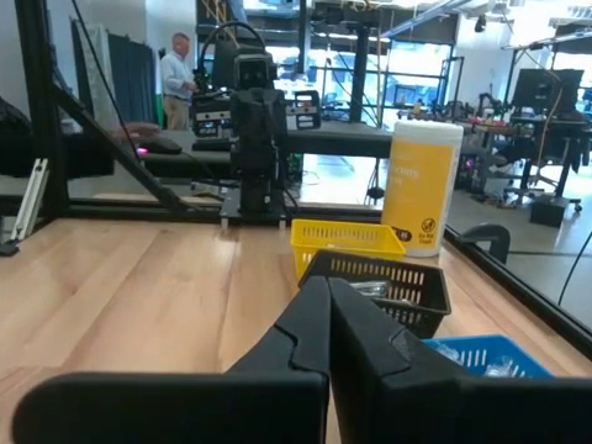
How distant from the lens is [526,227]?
3717 mm

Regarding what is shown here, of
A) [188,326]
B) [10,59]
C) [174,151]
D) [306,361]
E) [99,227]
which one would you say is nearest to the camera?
[306,361]

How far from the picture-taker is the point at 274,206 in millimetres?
772

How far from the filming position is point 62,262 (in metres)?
0.550

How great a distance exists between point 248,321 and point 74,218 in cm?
46.2

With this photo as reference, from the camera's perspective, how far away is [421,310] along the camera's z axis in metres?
0.394

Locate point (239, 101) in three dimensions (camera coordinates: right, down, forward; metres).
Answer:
(-0.077, -0.164, 0.546)

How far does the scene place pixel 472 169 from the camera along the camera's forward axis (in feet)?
15.392

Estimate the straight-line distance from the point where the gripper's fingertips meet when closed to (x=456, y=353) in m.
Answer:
0.281

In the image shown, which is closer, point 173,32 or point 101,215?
point 101,215

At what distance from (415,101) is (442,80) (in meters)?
0.370

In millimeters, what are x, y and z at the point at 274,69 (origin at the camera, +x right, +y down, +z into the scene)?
(-32, -222, 582)

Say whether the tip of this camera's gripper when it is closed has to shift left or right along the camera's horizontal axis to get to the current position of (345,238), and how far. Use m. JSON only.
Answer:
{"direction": "right", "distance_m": 0.069}

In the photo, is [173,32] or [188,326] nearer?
[188,326]

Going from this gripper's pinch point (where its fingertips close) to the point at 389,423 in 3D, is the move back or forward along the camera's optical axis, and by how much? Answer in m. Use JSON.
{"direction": "back", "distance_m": 0.053}

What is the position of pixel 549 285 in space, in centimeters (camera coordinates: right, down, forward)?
(165.0, 41.3, 259.1)

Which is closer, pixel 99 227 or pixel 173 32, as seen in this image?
pixel 99 227

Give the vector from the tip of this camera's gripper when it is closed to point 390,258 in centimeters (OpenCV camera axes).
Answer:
(11.4, 2.9, 41.8)

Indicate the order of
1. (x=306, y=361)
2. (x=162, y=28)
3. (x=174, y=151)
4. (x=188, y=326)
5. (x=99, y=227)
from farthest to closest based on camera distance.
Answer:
1. (x=162, y=28)
2. (x=174, y=151)
3. (x=99, y=227)
4. (x=188, y=326)
5. (x=306, y=361)

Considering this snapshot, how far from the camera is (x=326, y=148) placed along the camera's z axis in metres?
1.084

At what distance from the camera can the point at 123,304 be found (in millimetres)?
461

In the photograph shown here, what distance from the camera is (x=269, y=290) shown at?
1.692 feet

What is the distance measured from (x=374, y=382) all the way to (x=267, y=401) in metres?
0.033

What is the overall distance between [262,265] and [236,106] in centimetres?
22.9

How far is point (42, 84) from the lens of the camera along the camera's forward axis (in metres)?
0.641

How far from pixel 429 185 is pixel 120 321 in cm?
47.1

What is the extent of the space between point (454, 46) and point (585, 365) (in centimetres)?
498.4
